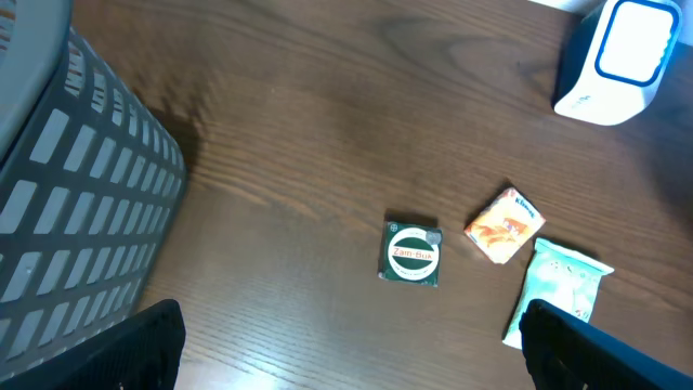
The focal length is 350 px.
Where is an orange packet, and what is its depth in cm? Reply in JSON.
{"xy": [509, 222], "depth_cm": 39.3}
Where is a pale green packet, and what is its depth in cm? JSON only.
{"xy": [564, 272], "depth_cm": 39.0}
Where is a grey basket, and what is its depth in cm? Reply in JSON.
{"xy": [92, 168], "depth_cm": 20.7}
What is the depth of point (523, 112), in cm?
44.5
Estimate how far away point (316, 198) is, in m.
0.413
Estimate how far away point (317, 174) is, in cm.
41.7
